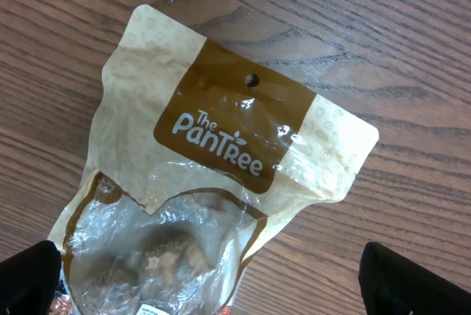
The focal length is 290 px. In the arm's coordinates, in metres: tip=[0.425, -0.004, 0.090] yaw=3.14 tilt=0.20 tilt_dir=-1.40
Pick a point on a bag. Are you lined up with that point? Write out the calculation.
Bag: at (224, 149)
Going straight down, the gripper lands at: (209, 185)
Offset right in the picture ≈ 0.008 m
Offset up in the picture ≈ 0.021 m
Picture right, in the arm's axes = (cos(yaw), sin(yaw)) = (cos(3.14), sin(3.14)) = (-1.000, 0.002)
Picture up, in the arm's axes = (-sin(yaw), cos(yaw)) = (-0.002, -1.000)
Move = offset right * picture right + offset up * picture up = 0.008 * (-1.000, 0.002) + 0.021 * (-0.002, -1.000) = (-0.008, -0.021) m
Target = tip + move = (0.425, -0.004) + (-0.008, -0.021) = (0.417, -0.025) m
Length of the move = sqrt((-0.008)^2 + (-0.021)^2) = 0.022 m
Lined up (within 0.02 m)? 0.022 >= 0.02, so no
